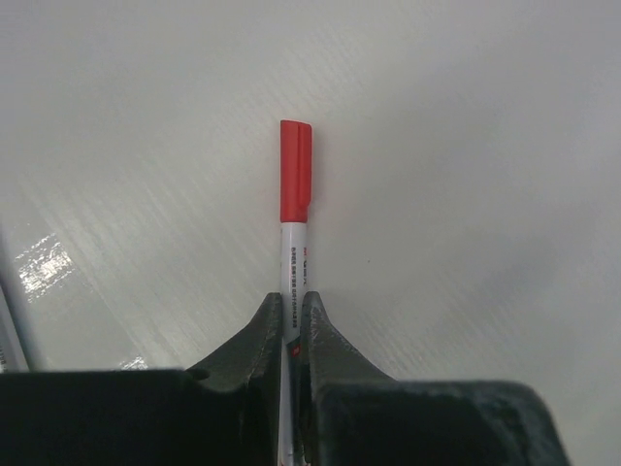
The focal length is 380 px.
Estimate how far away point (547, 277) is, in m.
0.160
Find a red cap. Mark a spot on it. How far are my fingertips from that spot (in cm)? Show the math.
Where the fingertips would meet: pixel (294, 299), depth ~ 14.8 cm
Red cap: pixel (296, 170), depth ~ 14.3 cm
Forward = object depth - fingertip depth = 14.3 - 14.8 = -0.5 cm
Right of the fingertips ~ 0.1 cm
Down from the fingertips ~ -5.0 cm
Straight-line distance = sqrt(forward**2 + right**2 + down**2) = sqrt((-0.5)**2 + 0.1**2 + (-5.0)**2) = 5.0 cm
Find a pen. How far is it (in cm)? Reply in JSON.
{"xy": [292, 255], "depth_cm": 14.5}
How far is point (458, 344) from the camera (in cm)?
15.6
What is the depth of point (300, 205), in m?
0.144
